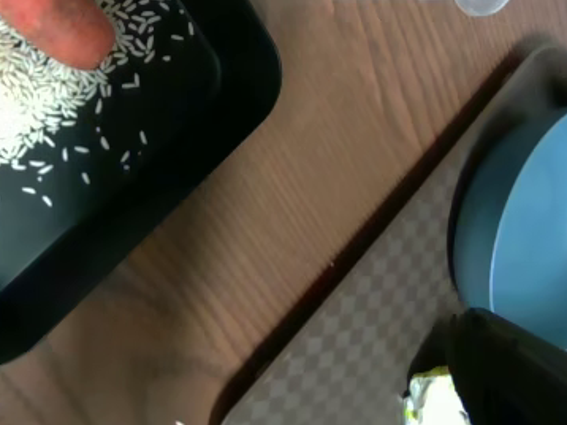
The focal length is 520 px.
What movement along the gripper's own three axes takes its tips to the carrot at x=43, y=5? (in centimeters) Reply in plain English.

6.1 cm left, 3.9 cm up and 12.6 cm forward in the gripper frame.

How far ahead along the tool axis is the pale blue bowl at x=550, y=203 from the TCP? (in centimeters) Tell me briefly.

29.9 cm forward.

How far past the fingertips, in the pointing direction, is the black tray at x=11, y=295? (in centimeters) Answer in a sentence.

That'd be 10.9 cm.

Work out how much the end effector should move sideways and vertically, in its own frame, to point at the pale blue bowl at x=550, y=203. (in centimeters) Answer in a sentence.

To line the gripper up with the pale blue bowl at x=550, y=203 in its own frame, it should move 28.8 cm right and 15.3 cm down.

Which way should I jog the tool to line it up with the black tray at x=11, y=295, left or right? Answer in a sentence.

I'd say left.

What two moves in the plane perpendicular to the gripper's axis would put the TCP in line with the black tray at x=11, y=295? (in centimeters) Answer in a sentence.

Aligning the claw with the black tray at x=11, y=295 in gripper coordinates takes 8.8 cm left and 8.5 cm down.

